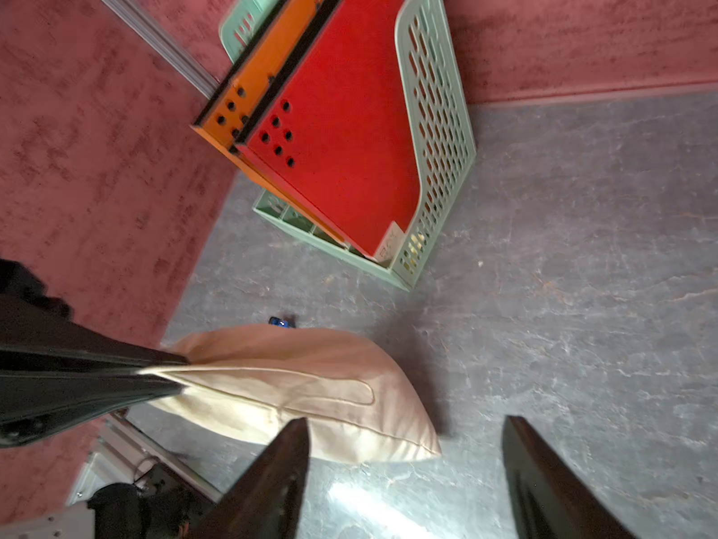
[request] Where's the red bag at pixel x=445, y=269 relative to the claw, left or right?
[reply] not in view
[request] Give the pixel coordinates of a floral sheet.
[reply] not in this picture
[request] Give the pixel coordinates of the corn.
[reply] no corn in view
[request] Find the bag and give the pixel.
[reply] x=298, y=386
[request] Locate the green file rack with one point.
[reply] x=437, y=139
